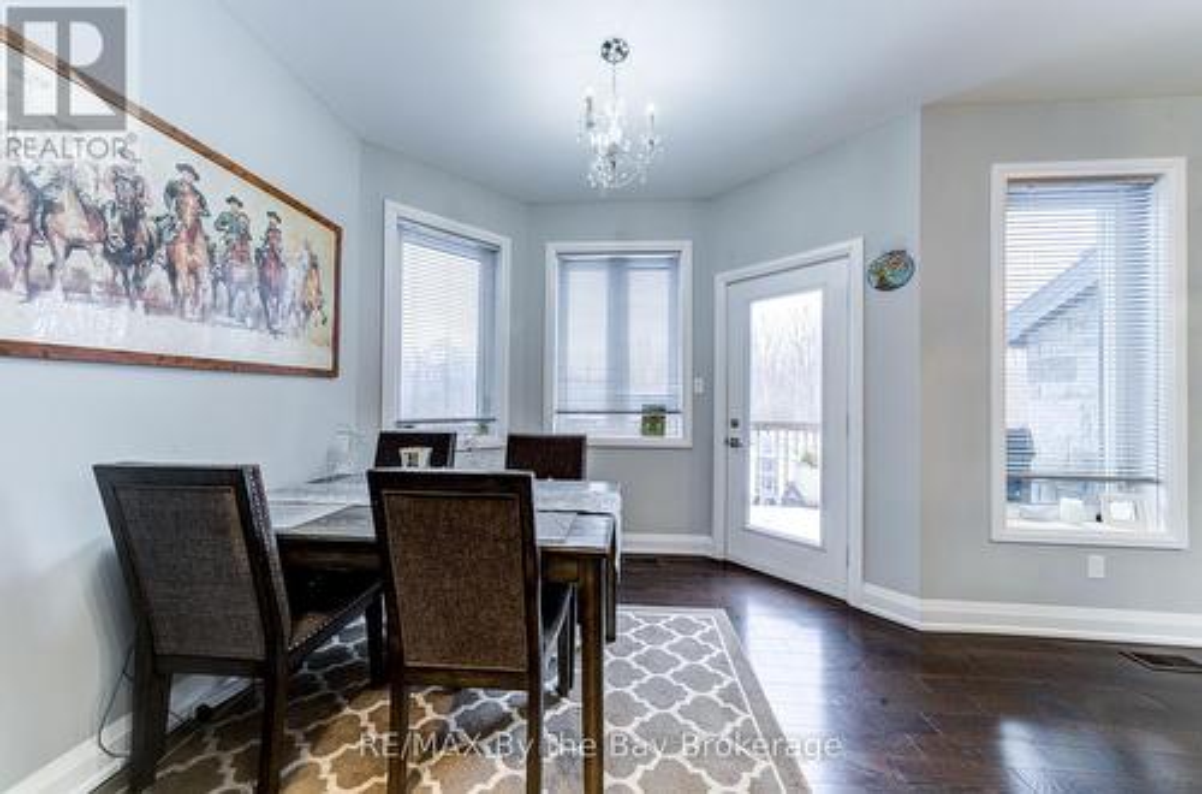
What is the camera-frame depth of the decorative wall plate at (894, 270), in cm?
301.8
